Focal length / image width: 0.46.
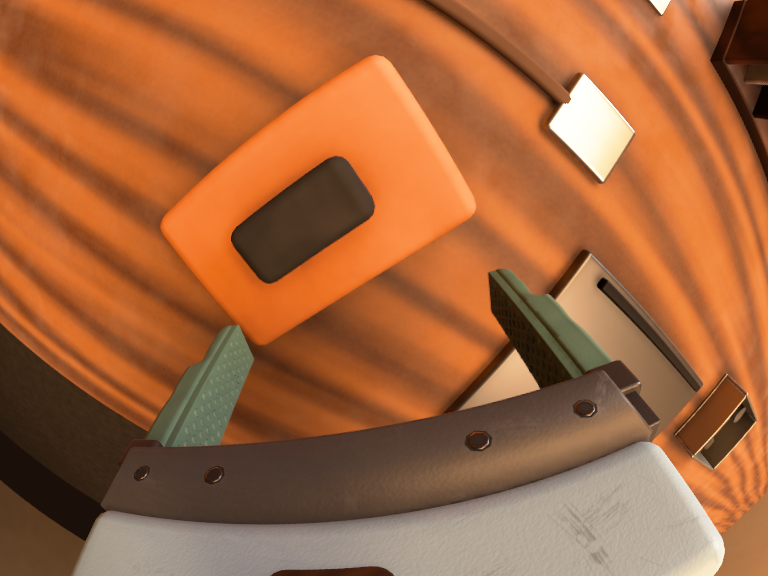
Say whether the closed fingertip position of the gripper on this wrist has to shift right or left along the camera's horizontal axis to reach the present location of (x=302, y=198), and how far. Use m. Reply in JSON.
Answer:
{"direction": "left", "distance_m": 0.023}

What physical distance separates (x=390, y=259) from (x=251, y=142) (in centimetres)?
8.4

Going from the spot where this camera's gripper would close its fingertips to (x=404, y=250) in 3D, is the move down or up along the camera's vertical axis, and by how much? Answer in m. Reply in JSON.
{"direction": "up", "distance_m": 0.031}

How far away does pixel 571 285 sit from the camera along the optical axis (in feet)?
0.653

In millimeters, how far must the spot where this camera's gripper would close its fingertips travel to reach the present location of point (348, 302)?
56

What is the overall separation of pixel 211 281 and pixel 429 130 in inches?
4.99

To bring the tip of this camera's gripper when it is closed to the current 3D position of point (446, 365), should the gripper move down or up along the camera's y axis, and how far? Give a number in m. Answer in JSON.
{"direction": "down", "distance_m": 0.038}

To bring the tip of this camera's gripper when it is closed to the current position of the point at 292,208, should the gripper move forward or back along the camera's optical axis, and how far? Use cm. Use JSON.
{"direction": "back", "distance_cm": 1.9}

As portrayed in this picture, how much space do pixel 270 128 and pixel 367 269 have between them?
79 millimetres

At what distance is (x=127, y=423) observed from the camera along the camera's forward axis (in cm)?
138.2

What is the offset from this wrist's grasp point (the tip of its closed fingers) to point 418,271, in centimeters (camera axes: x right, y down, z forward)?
(2.8, -2.3, 4.9)

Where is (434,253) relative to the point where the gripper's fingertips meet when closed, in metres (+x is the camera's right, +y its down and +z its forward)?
(0.037, -0.033, 0.045)

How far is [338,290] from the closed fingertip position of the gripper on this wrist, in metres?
0.026

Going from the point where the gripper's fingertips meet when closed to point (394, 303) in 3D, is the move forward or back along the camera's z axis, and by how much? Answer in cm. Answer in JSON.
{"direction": "forward", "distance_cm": 5.7}

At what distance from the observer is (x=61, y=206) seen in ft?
0.545

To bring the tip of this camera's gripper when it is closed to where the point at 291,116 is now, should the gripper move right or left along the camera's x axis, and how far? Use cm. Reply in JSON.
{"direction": "left", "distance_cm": 3.1}

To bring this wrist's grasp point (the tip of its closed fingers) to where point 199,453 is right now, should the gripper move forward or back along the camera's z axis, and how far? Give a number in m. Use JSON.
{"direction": "back", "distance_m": 0.089}

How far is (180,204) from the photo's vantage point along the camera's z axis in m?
0.149

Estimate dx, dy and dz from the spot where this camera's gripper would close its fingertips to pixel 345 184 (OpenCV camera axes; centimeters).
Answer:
(-0.6, -5.3, -2.1)

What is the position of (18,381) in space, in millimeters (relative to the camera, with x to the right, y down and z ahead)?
(-2220, 568, 1274)
